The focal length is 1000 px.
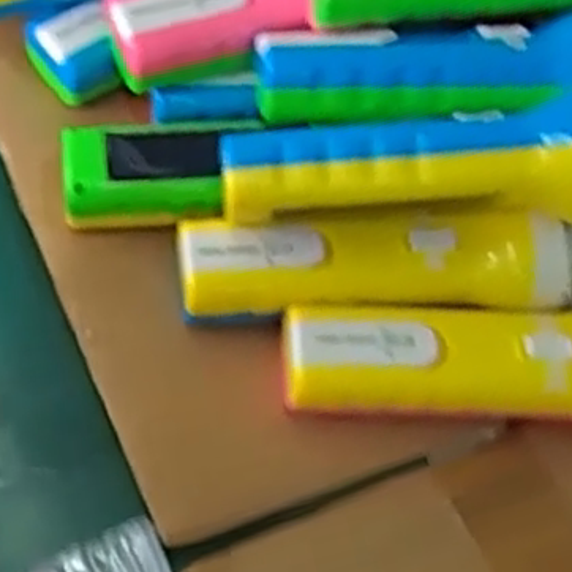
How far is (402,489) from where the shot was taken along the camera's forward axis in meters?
0.419

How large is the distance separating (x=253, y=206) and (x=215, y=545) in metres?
0.136

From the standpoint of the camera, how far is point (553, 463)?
0.430 metres

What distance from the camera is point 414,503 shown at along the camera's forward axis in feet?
1.367

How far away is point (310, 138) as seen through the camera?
1.289 ft

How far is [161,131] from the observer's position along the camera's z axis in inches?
17.21

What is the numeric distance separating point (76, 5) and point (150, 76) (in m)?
0.059

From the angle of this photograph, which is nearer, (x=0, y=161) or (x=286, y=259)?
(x=286, y=259)

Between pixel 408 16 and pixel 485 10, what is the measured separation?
3.3cm

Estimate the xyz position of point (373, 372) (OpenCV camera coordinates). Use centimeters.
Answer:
(3.5, 3.5, 40.5)

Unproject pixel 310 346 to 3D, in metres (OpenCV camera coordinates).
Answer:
(0.009, 0.025, 0.403)

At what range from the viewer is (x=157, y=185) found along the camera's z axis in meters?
0.428

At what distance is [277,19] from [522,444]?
0.210 meters

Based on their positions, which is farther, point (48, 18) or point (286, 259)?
point (48, 18)

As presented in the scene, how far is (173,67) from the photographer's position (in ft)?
1.442

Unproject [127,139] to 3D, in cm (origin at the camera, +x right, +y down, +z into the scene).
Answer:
(-6.9, -6.3, 43.3)

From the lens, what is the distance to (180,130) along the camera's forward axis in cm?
44.0

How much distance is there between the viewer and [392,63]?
1.418 ft

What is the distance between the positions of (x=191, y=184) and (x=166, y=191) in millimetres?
11

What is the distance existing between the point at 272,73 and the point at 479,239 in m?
0.113

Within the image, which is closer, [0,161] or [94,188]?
[94,188]
